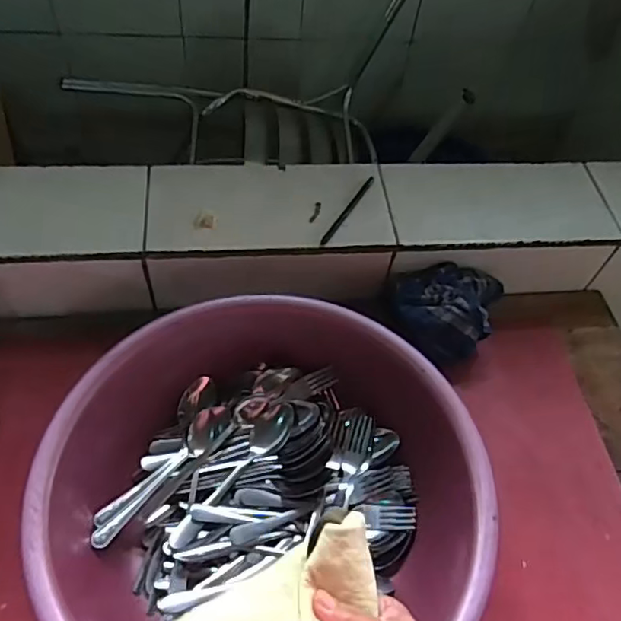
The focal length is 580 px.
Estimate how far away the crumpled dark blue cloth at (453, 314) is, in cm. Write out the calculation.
Edges: (388, 294), (503, 294)
Real size across the line of sight ≈ 14.3 cm
Apparent size = 503 − 388 = 115 px
Depth = focal length × real size / apparent size = 580 × 14.3 / 115 = 72.1 cm
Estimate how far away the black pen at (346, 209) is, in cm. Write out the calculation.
Edges: (373, 177), (320, 246)
Real size across the line of sight ≈ 10.9 cm
Apparent size = √((373 − 320)² + (246 − 177)²) = 87 px
Depth = focal length × real size / apparent size = 580 × 10.9 / 87 = 72.7 cm
